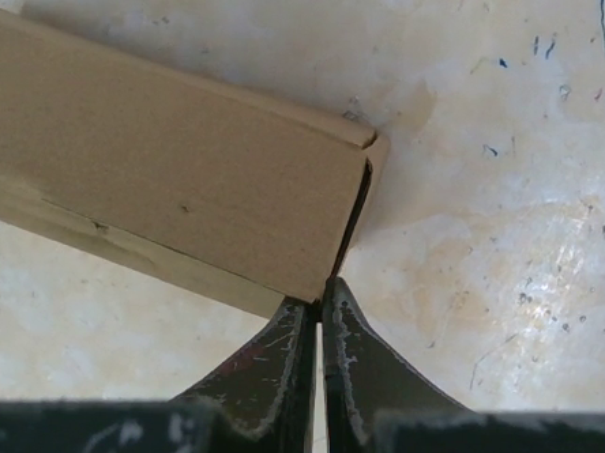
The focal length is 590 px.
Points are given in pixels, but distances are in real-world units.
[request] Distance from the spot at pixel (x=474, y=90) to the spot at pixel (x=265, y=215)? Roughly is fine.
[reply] 127 mm.
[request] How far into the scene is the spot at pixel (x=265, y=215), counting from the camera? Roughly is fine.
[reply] 138 mm.
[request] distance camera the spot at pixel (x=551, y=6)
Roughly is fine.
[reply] 214 mm.
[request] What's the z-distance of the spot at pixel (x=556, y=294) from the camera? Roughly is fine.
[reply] 232 mm.
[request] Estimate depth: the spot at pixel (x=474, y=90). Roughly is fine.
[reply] 226 mm.
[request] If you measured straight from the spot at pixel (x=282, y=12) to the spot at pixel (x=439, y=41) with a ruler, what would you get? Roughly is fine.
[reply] 65 mm.
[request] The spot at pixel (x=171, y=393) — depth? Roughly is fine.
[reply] 282 mm.
